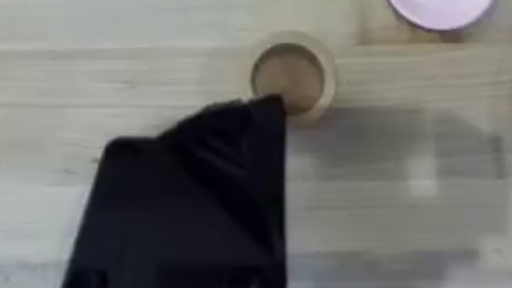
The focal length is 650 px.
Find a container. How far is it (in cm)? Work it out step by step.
Location: (292, 76)
Edge pixels: (258, 53), (334, 95)
Size in pixels = sqrt((334 - 258)^2 + (95 - 53)^2) = 87 px
Real size ≈ 5.1 cm
Depth = focal length * real size / size in pixels = 650 * 5.1 / 87 = 38.1 cm
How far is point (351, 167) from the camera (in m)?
0.434
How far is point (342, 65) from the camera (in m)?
0.443
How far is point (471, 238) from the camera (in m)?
0.428
